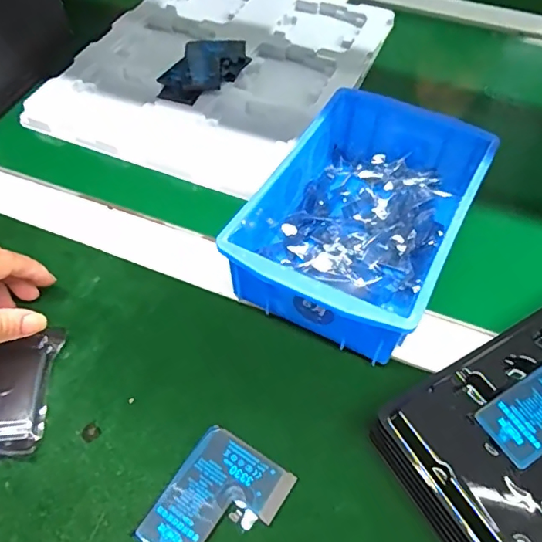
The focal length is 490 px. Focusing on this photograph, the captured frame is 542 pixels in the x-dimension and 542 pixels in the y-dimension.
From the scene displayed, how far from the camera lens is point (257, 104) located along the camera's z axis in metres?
0.48

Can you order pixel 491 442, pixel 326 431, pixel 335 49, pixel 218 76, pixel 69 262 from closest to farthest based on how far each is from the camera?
1. pixel 491 442
2. pixel 326 431
3. pixel 69 262
4. pixel 218 76
5. pixel 335 49

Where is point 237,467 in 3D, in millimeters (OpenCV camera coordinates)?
(-20, 116, 284)

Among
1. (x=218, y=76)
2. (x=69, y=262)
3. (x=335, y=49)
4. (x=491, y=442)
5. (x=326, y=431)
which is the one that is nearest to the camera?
(x=491, y=442)

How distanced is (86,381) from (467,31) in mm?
556

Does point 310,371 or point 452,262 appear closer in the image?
point 310,371

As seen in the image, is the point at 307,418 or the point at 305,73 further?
the point at 305,73

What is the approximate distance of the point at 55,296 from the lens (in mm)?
359

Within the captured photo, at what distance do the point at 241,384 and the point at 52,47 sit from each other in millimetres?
446

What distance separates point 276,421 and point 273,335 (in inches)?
2.47

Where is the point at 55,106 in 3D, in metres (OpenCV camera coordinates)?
(-0.209, -0.158, 0.482)

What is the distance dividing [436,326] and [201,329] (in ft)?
0.56

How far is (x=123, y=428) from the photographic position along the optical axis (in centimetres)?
30.4

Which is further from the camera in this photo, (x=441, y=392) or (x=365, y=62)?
(x=365, y=62)

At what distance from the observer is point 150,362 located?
32.9 centimetres

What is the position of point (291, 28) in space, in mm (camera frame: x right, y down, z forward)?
(23, -274, 573)

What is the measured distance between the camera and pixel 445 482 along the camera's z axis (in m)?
0.25

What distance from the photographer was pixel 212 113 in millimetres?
482

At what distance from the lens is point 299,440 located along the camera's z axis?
29.8 cm

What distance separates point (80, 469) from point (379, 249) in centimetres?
25.2

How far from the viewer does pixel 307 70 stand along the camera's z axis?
0.52 m

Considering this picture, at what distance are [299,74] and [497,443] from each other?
0.41 meters

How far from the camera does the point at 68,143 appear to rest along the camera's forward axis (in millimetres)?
475
